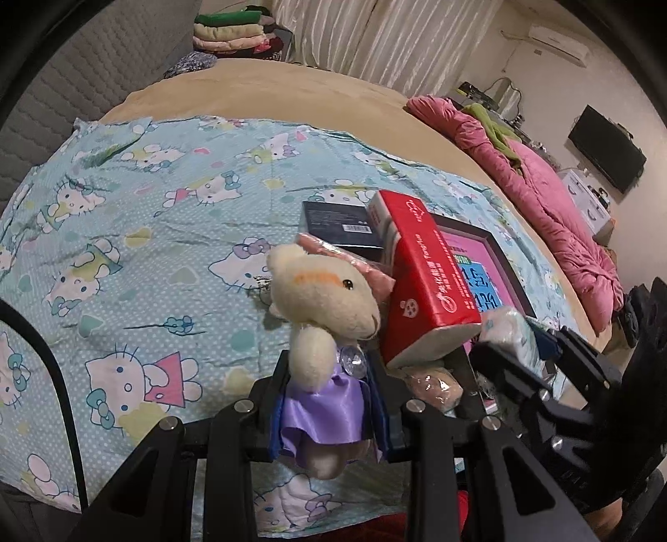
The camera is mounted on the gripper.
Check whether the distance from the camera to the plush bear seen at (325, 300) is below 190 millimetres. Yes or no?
yes

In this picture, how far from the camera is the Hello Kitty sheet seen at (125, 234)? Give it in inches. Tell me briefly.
The camera is separated from the Hello Kitty sheet seen at (125, 234) by 9 inches.

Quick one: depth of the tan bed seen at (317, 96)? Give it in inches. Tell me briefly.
In camera coordinates, the tan bed seen at (317, 96) has a depth of 28 inches.

